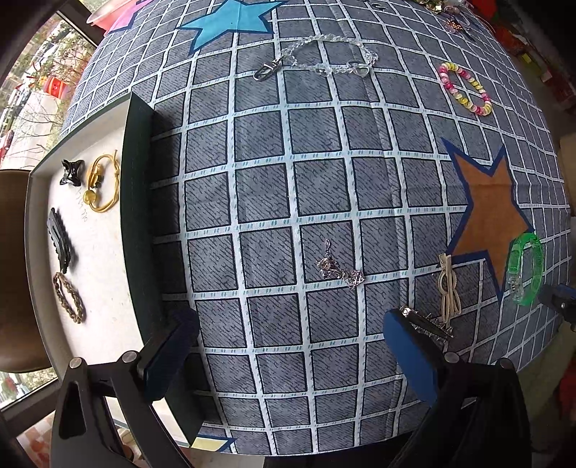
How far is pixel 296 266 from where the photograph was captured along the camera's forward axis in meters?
0.143

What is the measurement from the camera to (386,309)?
14.1cm

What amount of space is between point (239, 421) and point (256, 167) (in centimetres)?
20.8

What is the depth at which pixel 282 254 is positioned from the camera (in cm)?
14.4

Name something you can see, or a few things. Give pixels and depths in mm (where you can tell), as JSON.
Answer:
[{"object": "brown chair", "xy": [14, 270]}, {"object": "silver toothed clip", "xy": [430, 326], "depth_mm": 136}, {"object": "gold bracelet", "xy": [103, 184]}, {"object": "white tray", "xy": [108, 335], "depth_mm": 144}, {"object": "pink-yellow bead bracelet", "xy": [466, 94]}, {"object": "beige hair clip", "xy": [448, 288], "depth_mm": 138}]

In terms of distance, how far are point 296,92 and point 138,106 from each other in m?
0.127

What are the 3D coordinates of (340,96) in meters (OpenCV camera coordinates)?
(0.038, -0.114, 0.139)

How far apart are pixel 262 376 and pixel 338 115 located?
0.658 feet

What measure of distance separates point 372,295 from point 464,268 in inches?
3.43

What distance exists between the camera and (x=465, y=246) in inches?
5.49

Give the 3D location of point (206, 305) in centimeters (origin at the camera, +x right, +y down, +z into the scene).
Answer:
(-5.9, 4.2, 14.6)

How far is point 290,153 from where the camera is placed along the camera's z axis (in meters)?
0.141

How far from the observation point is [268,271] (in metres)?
0.143

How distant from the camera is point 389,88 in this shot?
0.451 ft

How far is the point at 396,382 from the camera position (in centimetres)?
14.3
